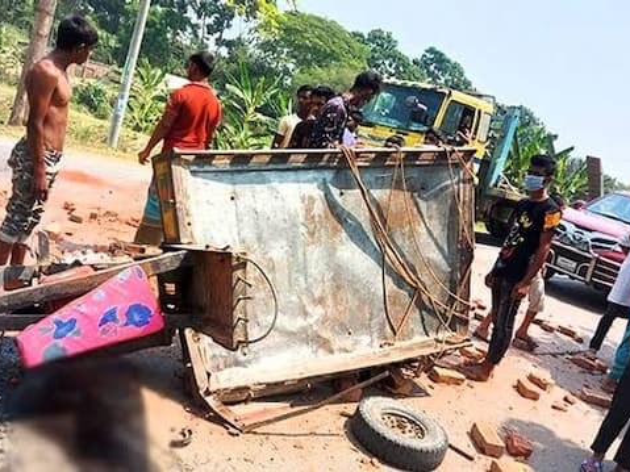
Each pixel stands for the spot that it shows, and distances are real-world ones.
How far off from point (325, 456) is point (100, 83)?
967 inches

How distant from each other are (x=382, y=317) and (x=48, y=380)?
351 centimetres

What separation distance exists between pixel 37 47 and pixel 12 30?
24367 mm

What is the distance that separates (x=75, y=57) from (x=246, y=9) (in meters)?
12.2

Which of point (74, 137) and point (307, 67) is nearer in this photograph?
point (74, 137)

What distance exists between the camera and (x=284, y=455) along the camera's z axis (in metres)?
3.66

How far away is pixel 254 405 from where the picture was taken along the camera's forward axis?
399 cm

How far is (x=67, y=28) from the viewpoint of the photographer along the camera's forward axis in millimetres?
4002

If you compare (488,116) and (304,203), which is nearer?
(304,203)

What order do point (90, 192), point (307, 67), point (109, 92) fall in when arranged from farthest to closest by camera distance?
point (307, 67), point (109, 92), point (90, 192)

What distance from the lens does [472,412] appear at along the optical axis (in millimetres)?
4883

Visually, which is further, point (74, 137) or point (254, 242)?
point (74, 137)

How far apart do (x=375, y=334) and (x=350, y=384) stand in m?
0.37

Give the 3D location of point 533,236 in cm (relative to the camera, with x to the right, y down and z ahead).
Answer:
(157, 0, 495)

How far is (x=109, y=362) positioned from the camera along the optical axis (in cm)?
141

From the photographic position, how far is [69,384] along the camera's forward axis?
4.16 ft

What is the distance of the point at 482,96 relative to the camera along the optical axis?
499 inches

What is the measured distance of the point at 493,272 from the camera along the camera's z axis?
5.26 m

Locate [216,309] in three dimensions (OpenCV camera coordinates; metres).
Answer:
(-0.51, 0.38, 3.62)

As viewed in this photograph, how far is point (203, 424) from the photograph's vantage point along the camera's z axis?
3697mm

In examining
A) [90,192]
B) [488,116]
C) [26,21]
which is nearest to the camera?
[90,192]

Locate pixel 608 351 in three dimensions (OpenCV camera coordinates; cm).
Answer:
(330, 130, 775)

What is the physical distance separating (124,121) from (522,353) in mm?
12621
